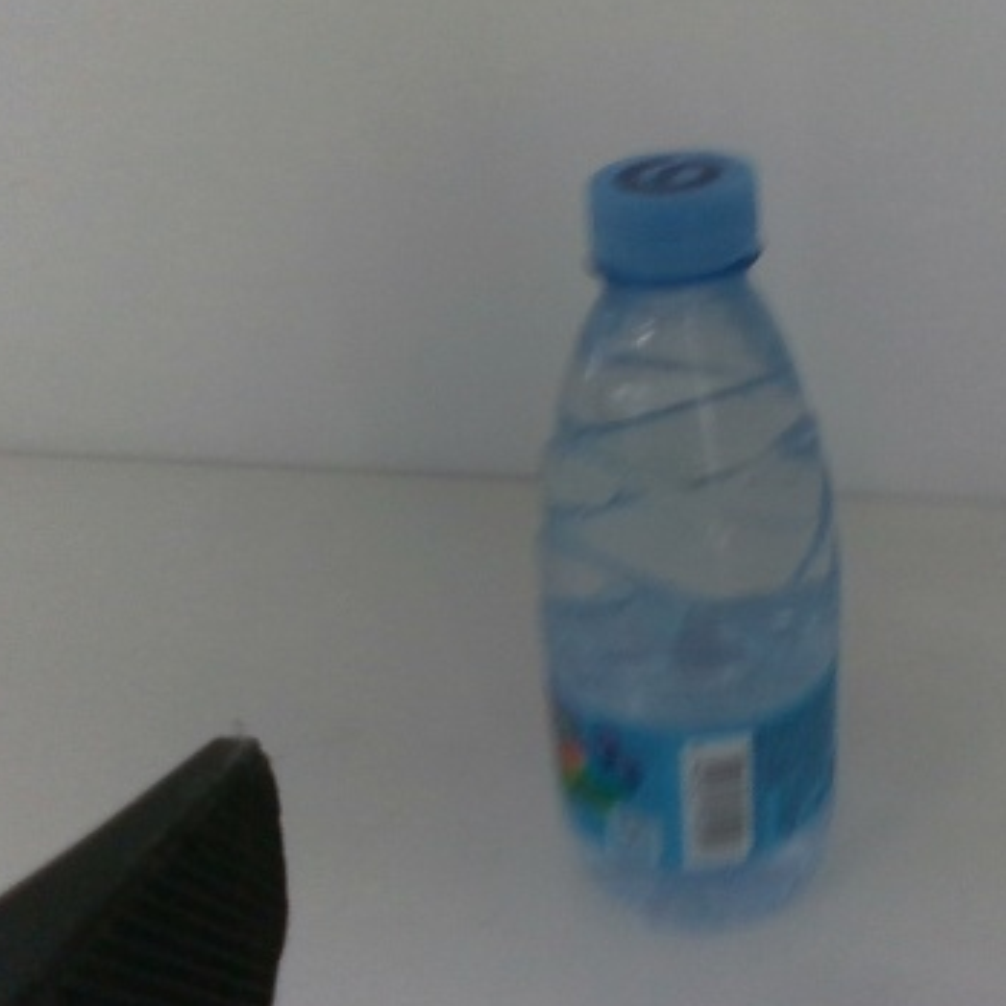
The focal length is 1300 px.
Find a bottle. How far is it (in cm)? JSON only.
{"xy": [650, 678], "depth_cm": 26.8}
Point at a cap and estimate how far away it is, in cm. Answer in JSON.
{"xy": [675, 197], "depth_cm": 23.4}
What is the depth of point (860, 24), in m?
0.380
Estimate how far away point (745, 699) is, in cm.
27.0
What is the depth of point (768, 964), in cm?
29.3
